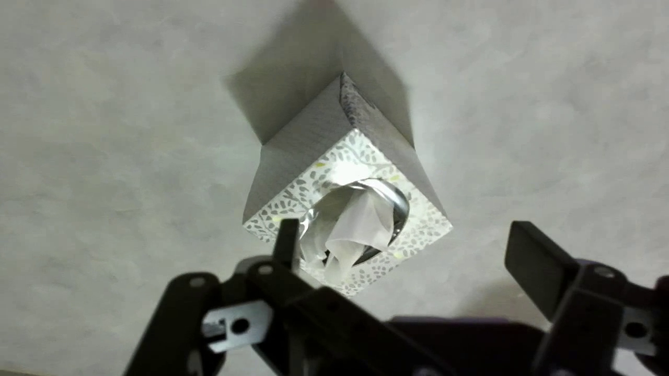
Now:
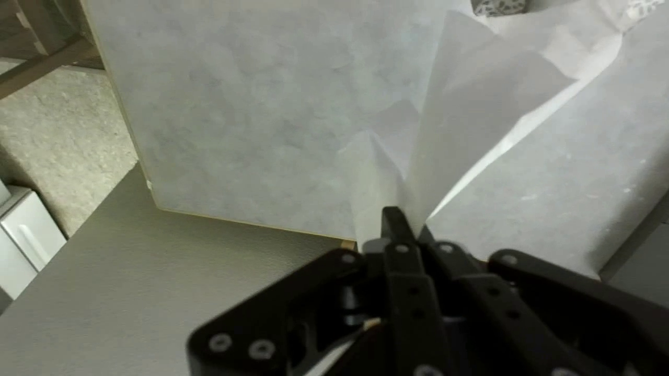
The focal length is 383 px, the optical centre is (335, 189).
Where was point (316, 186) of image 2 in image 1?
[86, 329]
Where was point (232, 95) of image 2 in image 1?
out of view
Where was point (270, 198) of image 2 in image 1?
[20, 338]
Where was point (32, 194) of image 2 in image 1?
out of view
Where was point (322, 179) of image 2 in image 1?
[94, 322]
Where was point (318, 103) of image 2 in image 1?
[88, 241]
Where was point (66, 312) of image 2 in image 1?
out of view
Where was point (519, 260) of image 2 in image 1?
on the gripper
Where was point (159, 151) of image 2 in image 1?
out of view
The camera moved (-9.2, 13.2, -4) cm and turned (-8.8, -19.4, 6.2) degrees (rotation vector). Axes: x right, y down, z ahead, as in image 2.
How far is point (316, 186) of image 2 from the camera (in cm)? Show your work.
In image 1: (86, 329)
Lens distortion: small
Without the rotation = (86, 329) rotated by (8.8, 19.4, -6.2) degrees = (259, 267)
Shift in y = 267 - 186 = 81 px
Pixels from centre = 267 - 189 = 78 px
Depth = (focal length * move down - pixels from centre * move ahead) / shift = (383 * 13.2 - 78 * (-4)) / 81 = (5055.6 - (-312)) / 81 = 5367.6 / 81 = 66.3 cm
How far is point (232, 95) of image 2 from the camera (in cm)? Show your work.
In image 1: out of view, so can't triangulate
Depth ~ 58.0 cm
